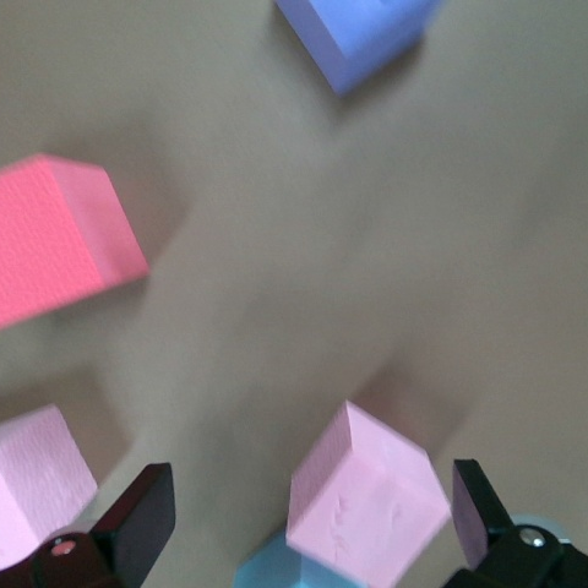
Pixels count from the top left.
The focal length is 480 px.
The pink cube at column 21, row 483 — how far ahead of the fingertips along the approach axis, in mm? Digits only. 70
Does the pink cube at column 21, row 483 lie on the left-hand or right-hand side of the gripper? left
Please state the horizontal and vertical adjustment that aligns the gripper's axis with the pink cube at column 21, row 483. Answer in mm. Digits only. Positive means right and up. [-151, -43]
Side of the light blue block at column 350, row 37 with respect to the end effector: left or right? right
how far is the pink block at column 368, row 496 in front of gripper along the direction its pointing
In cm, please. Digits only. 6.8
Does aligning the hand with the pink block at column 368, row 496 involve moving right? yes
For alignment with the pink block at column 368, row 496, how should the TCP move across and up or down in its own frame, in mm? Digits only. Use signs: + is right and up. [23, -50]
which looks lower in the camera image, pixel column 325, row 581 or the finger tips pixel column 325, row 581
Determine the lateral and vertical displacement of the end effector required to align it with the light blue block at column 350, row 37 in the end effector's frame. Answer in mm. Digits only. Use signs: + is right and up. [14, 165]
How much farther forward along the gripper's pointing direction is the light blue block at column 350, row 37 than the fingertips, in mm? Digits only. 56
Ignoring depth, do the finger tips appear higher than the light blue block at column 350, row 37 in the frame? no
